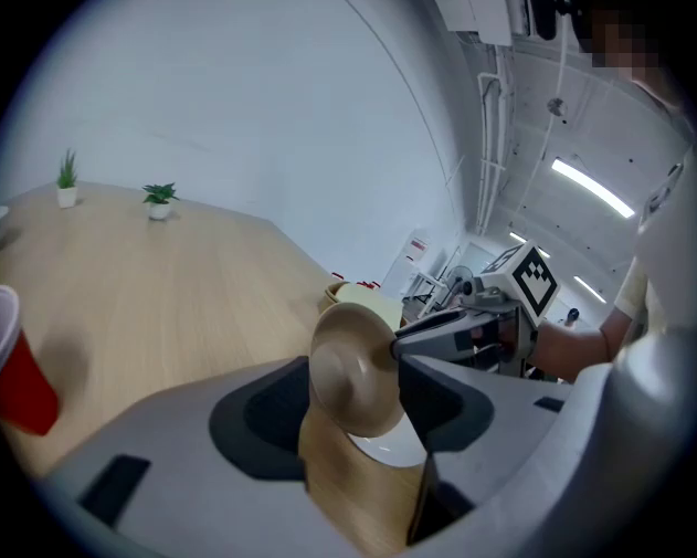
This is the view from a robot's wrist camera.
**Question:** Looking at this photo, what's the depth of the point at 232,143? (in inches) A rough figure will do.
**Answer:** 20 inches

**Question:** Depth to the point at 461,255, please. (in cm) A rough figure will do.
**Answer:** 431 centimeters

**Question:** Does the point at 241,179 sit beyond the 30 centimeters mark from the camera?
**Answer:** yes

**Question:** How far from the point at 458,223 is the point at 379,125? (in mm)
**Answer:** 3404 millimeters

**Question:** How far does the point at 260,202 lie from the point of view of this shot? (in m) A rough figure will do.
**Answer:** 0.76 meters

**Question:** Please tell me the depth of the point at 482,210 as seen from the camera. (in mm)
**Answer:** 3115 millimeters

